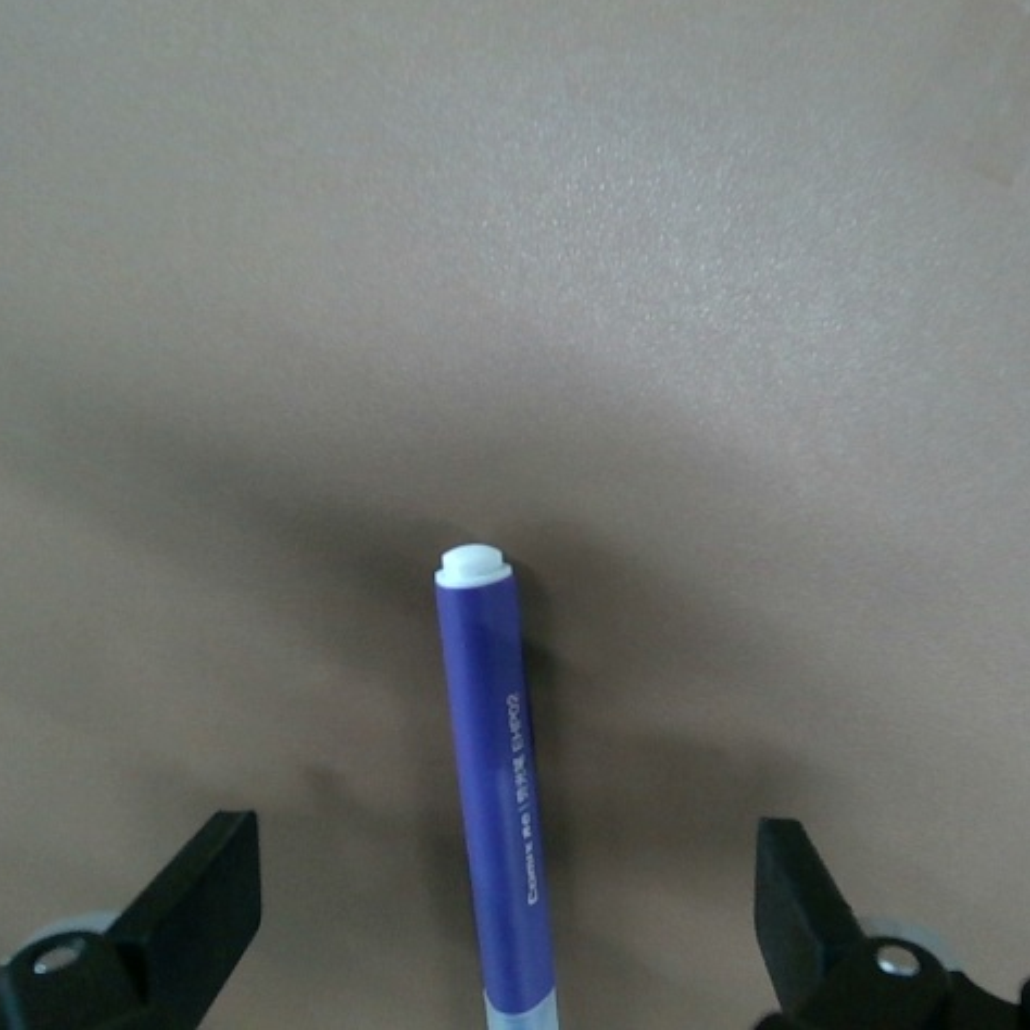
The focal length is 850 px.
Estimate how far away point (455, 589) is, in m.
0.158
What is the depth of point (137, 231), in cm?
16.1
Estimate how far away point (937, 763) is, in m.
0.173
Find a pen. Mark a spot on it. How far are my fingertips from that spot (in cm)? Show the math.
Where the fingertips would meet: pixel (510, 836), depth ≈ 16.4 cm
Pen: pixel (476, 585), depth ≈ 15.7 cm
Ahead = object depth - fingertip depth = 15.7 - 16.4 = -0.7 cm
Right of the fingertips ≈ -0.6 cm
Down from the fingertips ≈ -5.0 cm
Straight-line distance = √(ahead² + right² + down²) = √((-0.7)² + (-0.6)² + (-5.0)²) = 5.1 cm
